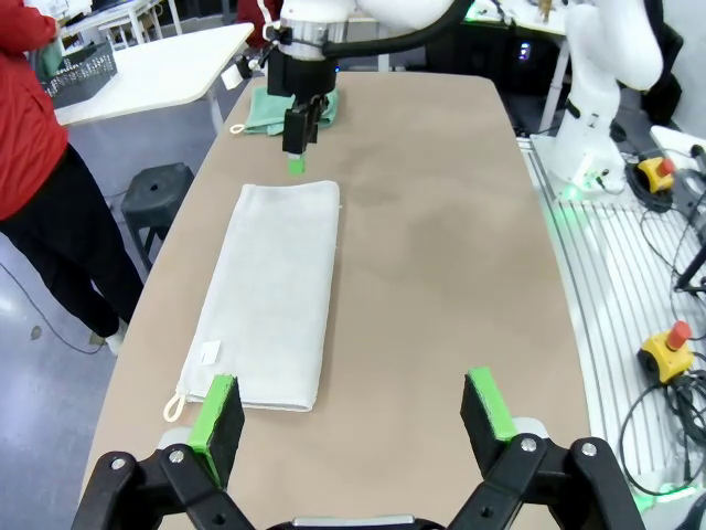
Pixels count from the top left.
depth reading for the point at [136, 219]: 1.382 meters
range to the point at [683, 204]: 0.773 meters
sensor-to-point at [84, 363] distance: 1.426 meters
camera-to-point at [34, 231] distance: 0.741 meters
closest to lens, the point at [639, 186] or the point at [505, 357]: the point at [505, 357]
